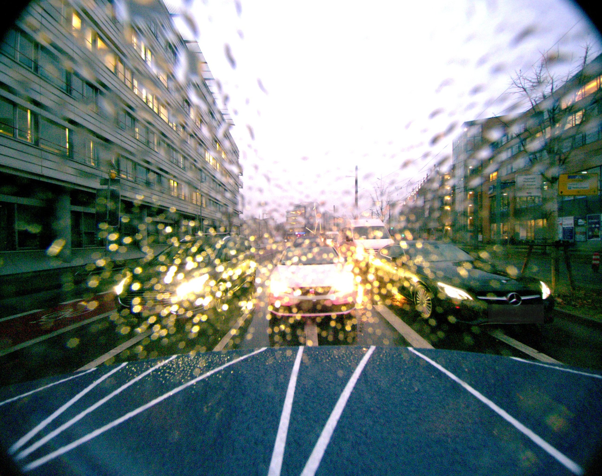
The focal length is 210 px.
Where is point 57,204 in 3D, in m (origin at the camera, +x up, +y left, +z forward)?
(1.85, 12.48, 10.77)

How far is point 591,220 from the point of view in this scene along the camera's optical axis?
2800 cm

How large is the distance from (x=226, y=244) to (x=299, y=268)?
213 cm

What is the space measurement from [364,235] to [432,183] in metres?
75.5

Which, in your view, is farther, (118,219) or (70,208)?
(70,208)

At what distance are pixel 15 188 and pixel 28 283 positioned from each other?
4.79 m

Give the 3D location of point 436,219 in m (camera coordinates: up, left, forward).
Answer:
(6.93, -44.17, 69.38)

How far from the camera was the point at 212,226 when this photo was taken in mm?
33481

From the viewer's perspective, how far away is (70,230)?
1126cm

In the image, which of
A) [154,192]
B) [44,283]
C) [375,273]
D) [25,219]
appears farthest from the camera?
[154,192]

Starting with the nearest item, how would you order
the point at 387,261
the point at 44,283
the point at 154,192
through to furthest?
1. the point at 387,261
2. the point at 44,283
3. the point at 154,192

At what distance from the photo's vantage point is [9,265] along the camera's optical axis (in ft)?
29.6

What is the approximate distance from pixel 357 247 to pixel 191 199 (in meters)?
21.3

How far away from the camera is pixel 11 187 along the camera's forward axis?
959 cm

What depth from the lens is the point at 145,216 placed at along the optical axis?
16.9 metres

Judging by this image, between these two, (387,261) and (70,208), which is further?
(70,208)

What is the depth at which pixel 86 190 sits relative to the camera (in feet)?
38.4

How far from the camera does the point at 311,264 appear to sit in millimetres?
6659

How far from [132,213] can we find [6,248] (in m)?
7.75

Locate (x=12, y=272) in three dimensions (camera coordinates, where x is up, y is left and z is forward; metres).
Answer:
(-1.33, 12.20, 8.91)

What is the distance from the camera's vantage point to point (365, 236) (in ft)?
37.9

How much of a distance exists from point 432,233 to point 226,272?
274 ft

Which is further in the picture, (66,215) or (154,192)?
(154,192)
